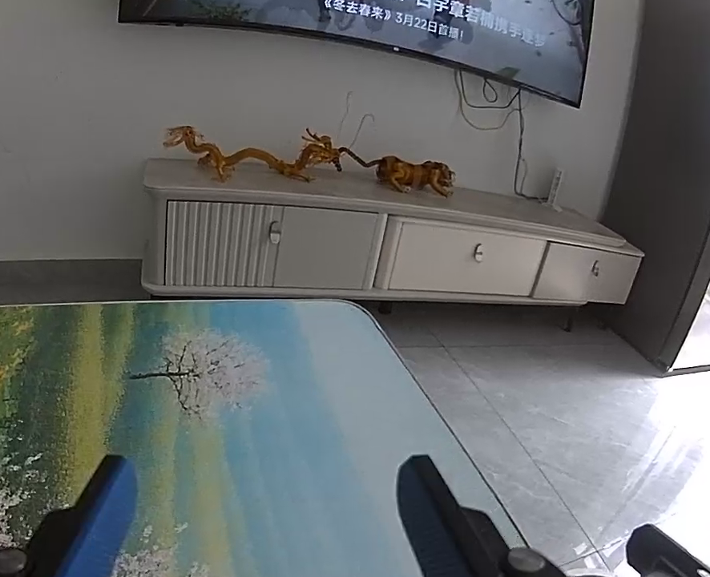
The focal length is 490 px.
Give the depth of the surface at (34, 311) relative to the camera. 42.1 centimeters.
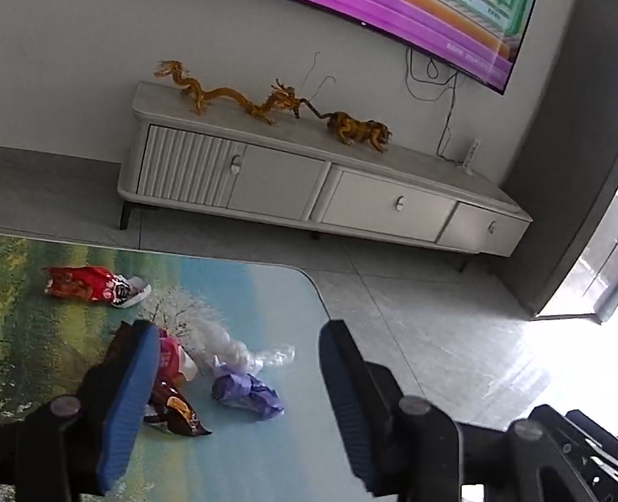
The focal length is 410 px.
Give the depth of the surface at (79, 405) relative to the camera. 7.1 centimeters.
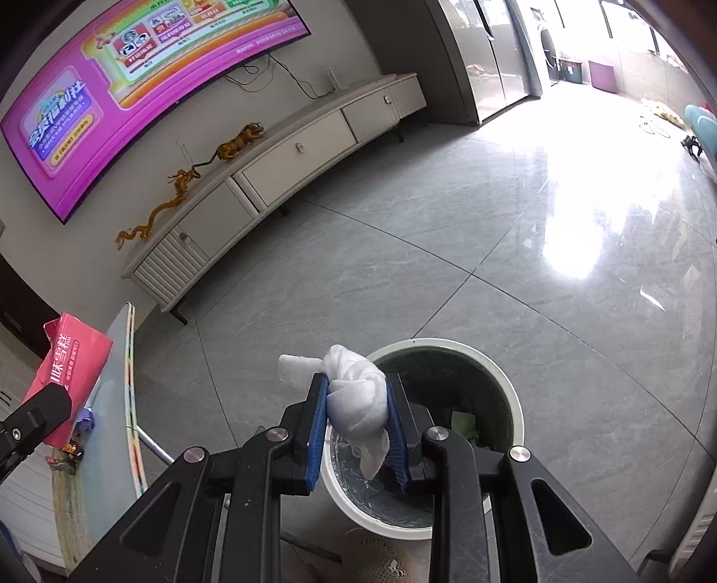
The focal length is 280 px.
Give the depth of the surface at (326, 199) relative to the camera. 124.9 centimeters.
